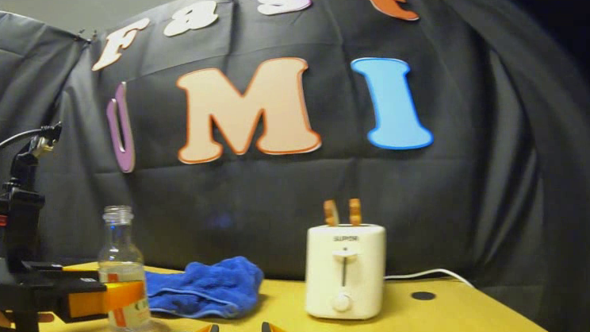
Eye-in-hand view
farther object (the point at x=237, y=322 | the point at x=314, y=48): The point at x=314, y=48
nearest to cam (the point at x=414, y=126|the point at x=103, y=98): The point at x=414, y=126
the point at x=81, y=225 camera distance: 67 cm
